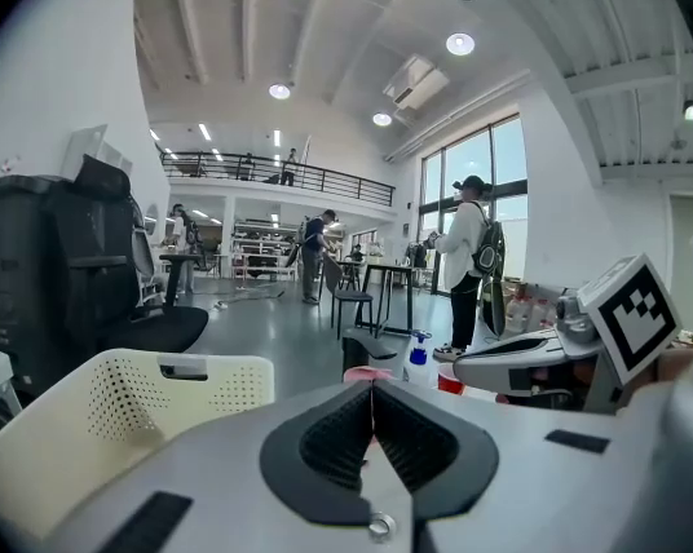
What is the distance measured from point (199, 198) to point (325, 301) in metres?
4.992

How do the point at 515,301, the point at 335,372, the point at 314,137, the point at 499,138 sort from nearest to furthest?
1. the point at 335,372
2. the point at 515,301
3. the point at 499,138
4. the point at 314,137

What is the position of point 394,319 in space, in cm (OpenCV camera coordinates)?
(64.7, 58.5, 252.6)

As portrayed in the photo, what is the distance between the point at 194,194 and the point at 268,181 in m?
2.165

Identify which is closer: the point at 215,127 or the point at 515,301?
the point at 515,301

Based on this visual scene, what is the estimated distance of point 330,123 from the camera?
17.854 ft

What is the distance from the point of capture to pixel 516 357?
119 mm

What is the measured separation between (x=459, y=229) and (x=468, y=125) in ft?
14.369

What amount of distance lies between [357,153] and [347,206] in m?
1.989

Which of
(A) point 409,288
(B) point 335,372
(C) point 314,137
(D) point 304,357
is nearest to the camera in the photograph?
(B) point 335,372

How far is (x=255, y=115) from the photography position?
488.8cm

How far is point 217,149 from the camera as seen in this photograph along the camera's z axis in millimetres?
5282

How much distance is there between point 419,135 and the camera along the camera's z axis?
4526 millimetres

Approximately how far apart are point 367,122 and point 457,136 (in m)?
3.084

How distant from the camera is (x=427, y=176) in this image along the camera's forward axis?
17.440 feet

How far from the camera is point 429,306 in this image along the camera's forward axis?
3.496 metres

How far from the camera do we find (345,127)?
559.0cm

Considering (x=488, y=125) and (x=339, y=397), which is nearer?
(x=339, y=397)

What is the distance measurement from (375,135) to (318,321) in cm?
662.7

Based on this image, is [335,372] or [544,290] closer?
[335,372]

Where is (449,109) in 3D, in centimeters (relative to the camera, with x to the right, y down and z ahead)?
(243.3, -420.7, 357.9)

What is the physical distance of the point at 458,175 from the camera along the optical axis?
14.078 feet

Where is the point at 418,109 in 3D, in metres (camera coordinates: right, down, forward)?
(1.900, -4.753, 4.292)
